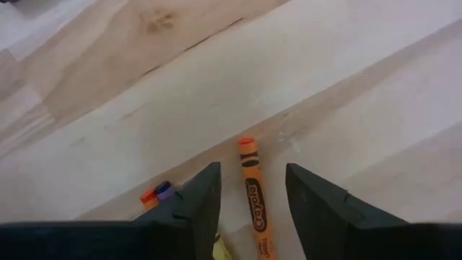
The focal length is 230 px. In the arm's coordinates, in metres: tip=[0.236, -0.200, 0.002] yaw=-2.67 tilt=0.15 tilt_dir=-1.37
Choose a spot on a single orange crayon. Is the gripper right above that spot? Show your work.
Single orange crayon: pixel (254, 204)
Going straight down, the gripper lands at: (254, 171)
Error right in the picture ≈ 0.000 m
Error up in the picture ≈ -0.017 m
Picture right, in the arm's axes = (cos(yaw), sin(yaw)) = (cos(-2.67), sin(-2.67)) = (-0.891, -0.454)
Picture up, in the arm's axes = (-sin(yaw), cos(yaw)) = (0.454, -0.891)
Move = error right × picture right + error up × picture up = 0.000 × (-0.891, -0.454) + (-0.017) × (0.454, -0.891) = (-0.008, 0.015) m
Goal = tip + move = (0.236, -0.200) + (-0.008, 0.015) = (0.228, -0.185) m
Length of the move = √((-0.008)² + 0.015²) = 0.017 m
Lined up (within 0.02 m)? 0.017 < 0.02, so yes
